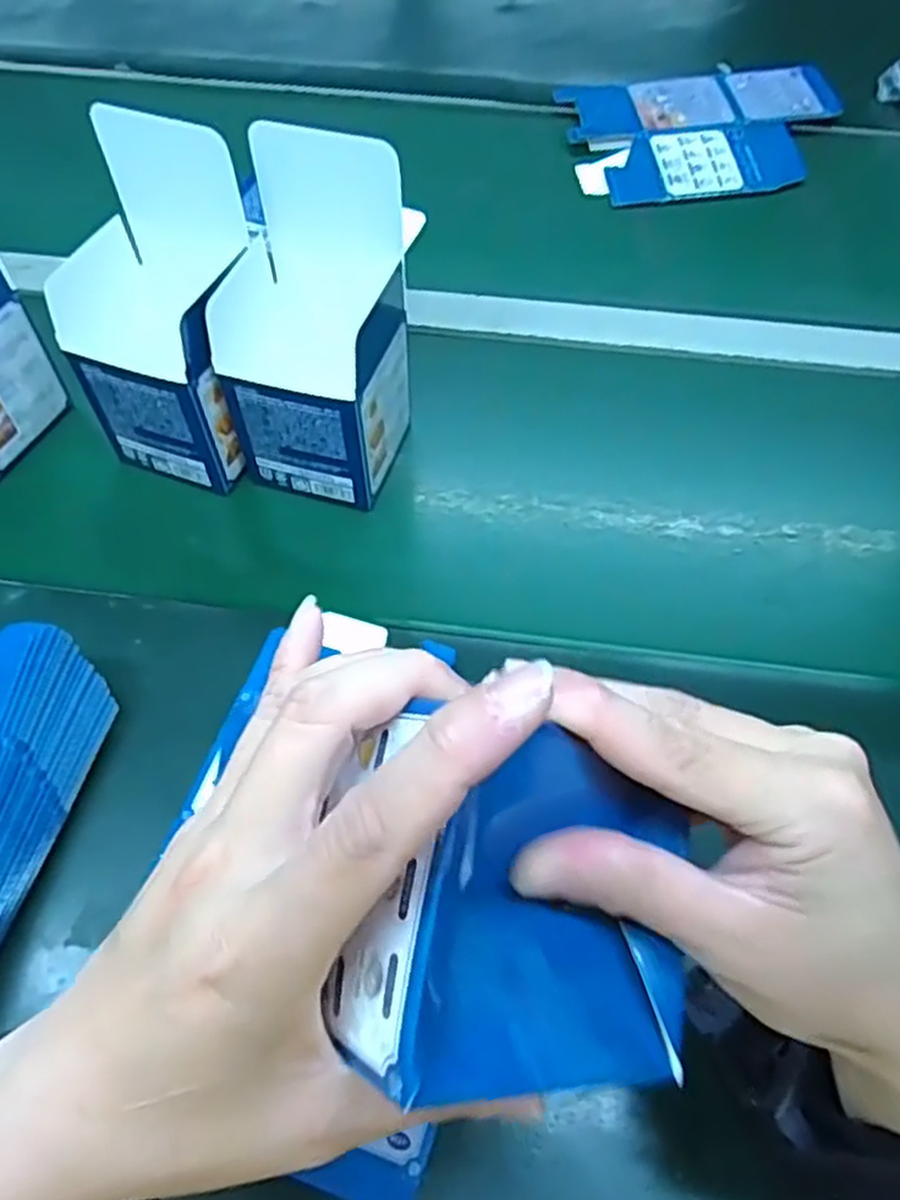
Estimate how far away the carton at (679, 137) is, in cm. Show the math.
Opposite edges: (570, 141), (840, 116)
Real size ~ 23.5 cm
Size in pixels = sqrt((840 - 570)**2 + (141 - 116)**2) = 271 px
Focal length ~ 800 px
Distance = focal length * real size / size in pixels = 800 * 23.5 / 271 = 69.4 cm
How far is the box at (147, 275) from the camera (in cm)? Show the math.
Opposite edges: (150, 112), (142, 469)
Real size ~ 20.3 cm
Size in pixels = sqrt((150 - 142)**2 + (469 - 112)**2) = 357 px
Distance = focal length * real size / size in pixels = 800 * 20.3 / 357 = 45.5 cm
